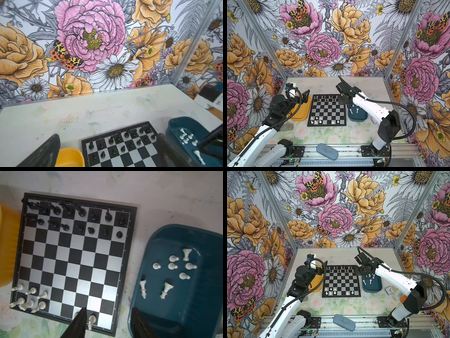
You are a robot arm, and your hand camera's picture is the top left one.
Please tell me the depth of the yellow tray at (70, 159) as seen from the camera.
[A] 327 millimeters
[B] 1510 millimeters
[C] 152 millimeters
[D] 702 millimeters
A
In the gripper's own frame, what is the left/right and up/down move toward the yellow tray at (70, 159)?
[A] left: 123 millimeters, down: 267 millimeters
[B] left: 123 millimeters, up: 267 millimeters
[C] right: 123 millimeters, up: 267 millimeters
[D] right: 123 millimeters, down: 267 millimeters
A
